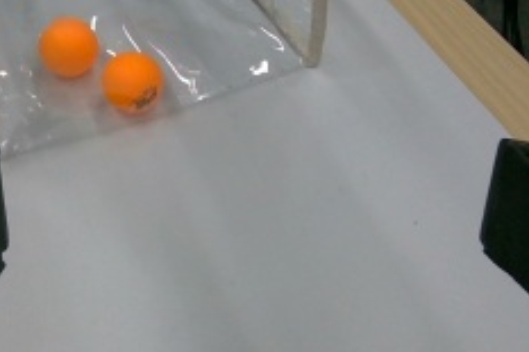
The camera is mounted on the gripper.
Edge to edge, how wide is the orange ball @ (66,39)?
4.0 centimetres
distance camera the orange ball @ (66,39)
33.3 centimetres
